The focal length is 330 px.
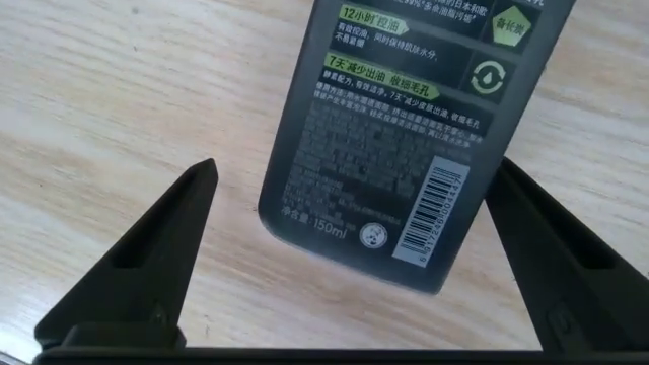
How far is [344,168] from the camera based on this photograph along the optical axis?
0.100m
